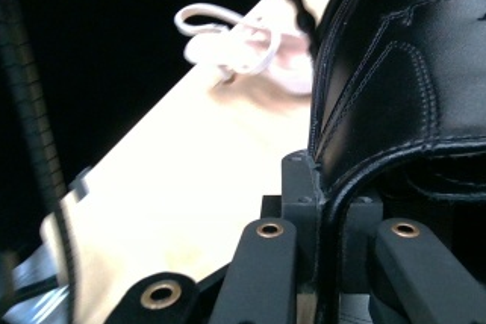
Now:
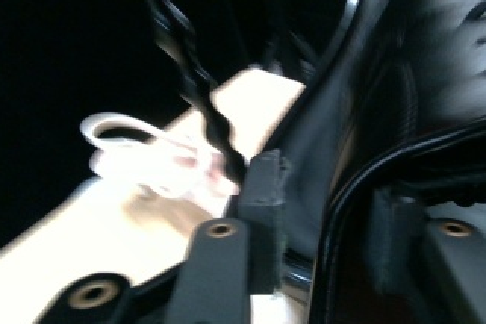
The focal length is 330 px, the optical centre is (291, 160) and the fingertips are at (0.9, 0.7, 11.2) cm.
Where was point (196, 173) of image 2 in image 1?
[269, 54]
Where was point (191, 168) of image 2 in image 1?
[265, 50]
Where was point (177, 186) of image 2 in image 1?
[255, 64]
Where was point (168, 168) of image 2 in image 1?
[245, 51]
